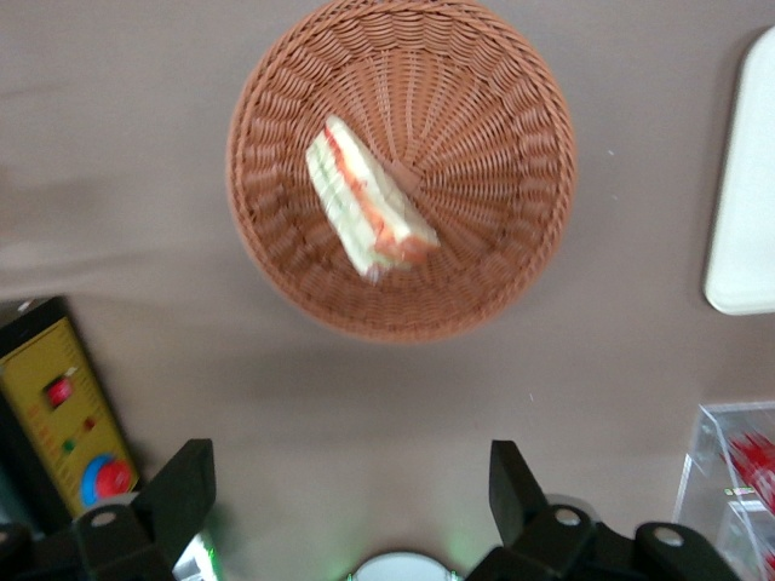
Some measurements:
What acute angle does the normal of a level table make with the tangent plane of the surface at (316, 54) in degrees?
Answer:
32
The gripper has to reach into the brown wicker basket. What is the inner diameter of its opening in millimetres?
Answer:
275
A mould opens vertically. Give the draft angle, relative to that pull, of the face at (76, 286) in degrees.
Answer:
90
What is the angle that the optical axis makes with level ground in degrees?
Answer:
67
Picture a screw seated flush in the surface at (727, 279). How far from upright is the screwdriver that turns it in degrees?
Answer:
3
